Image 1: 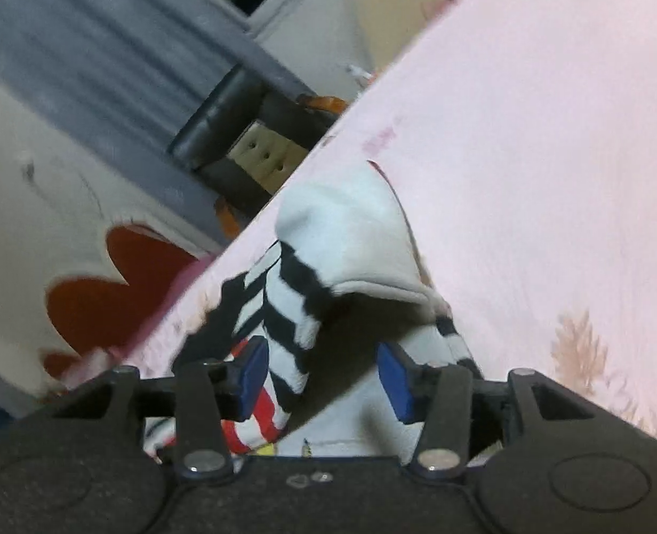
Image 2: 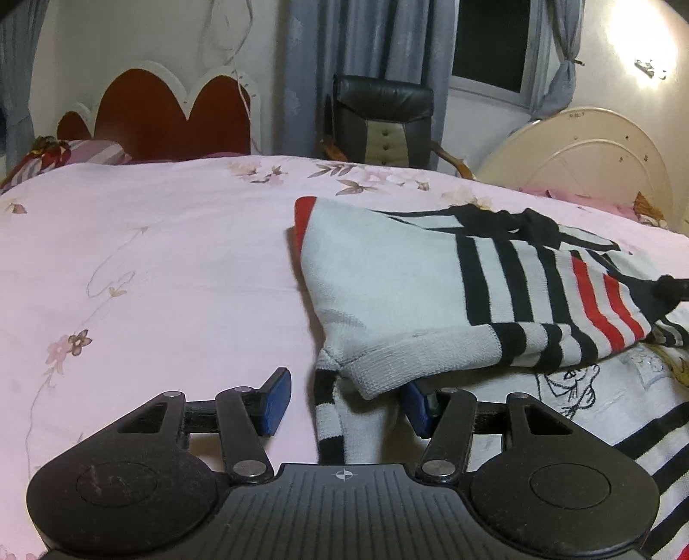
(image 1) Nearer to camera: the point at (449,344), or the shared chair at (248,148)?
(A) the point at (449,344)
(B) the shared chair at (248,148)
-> (A) the point at (449,344)
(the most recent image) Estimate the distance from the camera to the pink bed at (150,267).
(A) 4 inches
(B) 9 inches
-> (B) 9 inches
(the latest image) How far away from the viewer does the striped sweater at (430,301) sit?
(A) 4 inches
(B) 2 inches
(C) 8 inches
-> (C) 8 inches
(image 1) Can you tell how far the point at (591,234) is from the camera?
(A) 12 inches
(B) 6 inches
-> (B) 6 inches
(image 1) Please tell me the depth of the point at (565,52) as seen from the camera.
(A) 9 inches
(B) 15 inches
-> (A) 9 inches
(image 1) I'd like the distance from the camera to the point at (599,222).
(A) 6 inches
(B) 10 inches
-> (A) 6 inches
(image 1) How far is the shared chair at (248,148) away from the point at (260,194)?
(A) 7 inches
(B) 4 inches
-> (A) 7 inches
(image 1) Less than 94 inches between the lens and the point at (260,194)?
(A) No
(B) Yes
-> (B) Yes
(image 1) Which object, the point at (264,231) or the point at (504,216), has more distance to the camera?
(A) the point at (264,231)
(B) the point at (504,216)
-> (A) the point at (264,231)
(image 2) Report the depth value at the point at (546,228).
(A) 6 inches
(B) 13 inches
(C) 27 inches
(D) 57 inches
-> (B) 13 inches
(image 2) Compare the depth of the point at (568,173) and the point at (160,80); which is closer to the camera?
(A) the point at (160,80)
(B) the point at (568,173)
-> (A) the point at (160,80)
